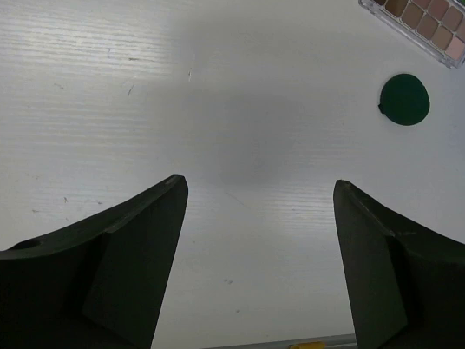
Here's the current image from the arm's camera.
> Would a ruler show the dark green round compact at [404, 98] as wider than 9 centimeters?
nope
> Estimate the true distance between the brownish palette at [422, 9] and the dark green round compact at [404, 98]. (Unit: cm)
about 8.6 centimeters
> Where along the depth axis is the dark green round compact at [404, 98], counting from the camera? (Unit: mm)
about 344 millimeters
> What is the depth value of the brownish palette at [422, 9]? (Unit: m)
about 0.326 meters
